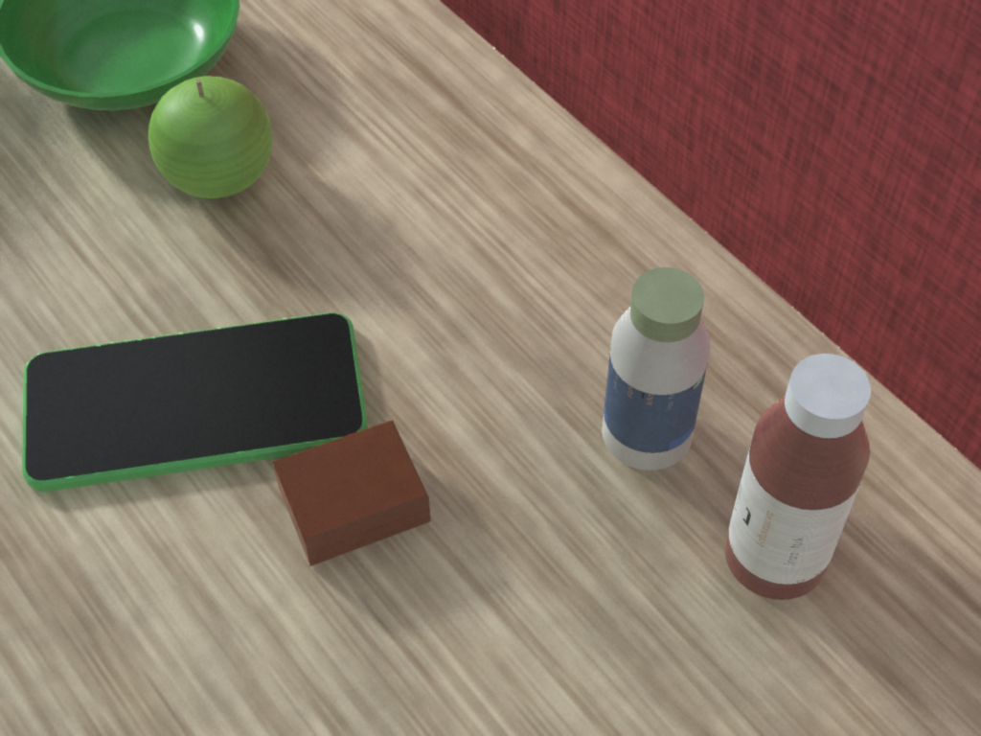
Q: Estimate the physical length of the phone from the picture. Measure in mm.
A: 159 mm
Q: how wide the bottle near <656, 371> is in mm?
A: 41 mm
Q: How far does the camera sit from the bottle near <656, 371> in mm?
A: 618 mm
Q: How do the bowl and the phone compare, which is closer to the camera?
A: the phone
